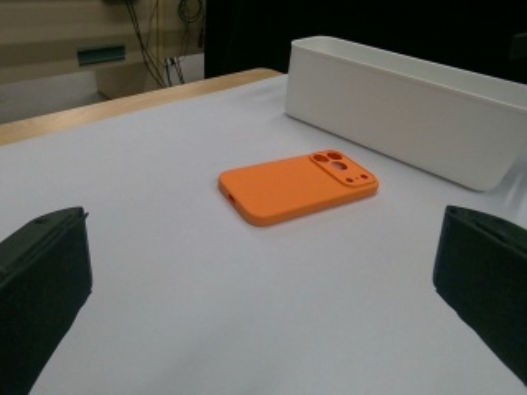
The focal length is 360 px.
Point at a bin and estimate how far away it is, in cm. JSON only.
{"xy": [420, 111], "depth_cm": 37.2}
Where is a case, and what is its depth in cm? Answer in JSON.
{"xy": [298, 185], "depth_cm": 33.4}
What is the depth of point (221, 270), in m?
0.254
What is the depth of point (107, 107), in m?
0.514
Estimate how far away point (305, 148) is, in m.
0.418
